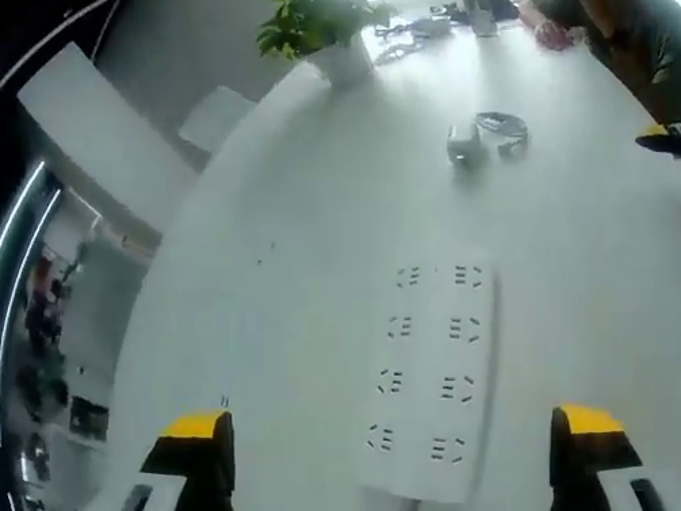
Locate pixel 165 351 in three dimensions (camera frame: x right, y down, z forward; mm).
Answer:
(-309, 154, 411)

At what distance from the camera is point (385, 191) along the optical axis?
352 millimetres

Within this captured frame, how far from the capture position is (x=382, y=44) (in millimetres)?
775

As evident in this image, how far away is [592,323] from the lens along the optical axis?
0.533 ft

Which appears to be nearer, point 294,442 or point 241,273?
point 294,442

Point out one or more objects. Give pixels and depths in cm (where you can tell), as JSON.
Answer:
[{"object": "seated person", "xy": [623, 23]}, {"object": "white counter", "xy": [278, 321], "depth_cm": 32.3}]

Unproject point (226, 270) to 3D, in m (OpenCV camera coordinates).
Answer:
(-0.179, 0.020, 0.425)

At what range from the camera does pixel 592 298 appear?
171 millimetres

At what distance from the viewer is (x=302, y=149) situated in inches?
20.36

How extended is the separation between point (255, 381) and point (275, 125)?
62.2cm

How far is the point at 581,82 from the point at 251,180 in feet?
2.164

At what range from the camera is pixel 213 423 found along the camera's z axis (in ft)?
0.282

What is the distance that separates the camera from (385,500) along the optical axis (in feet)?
0.556

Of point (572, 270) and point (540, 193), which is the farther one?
point (540, 193)

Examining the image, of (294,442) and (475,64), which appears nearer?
(294,442)

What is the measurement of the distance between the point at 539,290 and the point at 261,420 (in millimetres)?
304

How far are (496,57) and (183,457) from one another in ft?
2.394

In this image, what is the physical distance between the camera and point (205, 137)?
3.278 feet
